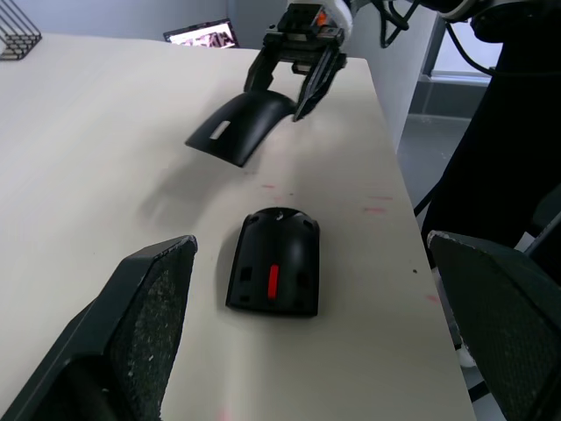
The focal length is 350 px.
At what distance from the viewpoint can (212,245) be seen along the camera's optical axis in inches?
10.42

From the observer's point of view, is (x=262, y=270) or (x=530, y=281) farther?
(x=262, y=270)

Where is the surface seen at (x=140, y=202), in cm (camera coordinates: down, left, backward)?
(-0.7, 12.2, -30.1)

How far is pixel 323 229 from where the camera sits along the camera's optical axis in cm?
28.2

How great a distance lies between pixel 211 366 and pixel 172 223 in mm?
127

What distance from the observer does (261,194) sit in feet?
1.032

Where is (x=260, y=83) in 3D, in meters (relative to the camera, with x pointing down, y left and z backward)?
(-0.122, 0.019, -0.332)

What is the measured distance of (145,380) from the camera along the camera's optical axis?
6.6 centimetres

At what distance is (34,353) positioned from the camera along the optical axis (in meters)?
0.195

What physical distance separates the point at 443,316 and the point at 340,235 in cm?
9.4

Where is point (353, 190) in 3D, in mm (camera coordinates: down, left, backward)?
(-19, -70, -327)

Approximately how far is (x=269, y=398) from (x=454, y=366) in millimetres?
110

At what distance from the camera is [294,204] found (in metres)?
0.304

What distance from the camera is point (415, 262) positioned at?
0.260 meters

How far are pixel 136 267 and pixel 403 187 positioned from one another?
308 mm

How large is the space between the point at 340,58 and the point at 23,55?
2.004ft

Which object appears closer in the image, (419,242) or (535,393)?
(535,393)

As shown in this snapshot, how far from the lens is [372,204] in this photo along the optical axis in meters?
0.312

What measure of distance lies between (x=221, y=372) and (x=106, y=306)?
0.484ft

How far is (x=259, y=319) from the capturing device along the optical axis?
0.716 ft

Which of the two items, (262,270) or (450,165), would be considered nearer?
(262,270)

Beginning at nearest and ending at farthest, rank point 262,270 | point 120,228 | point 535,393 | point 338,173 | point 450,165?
point 535,393, point 262,270, point 120,228, point 338,173, point 450,165

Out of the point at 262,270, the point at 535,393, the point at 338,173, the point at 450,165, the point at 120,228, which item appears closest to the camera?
the point at 535,393
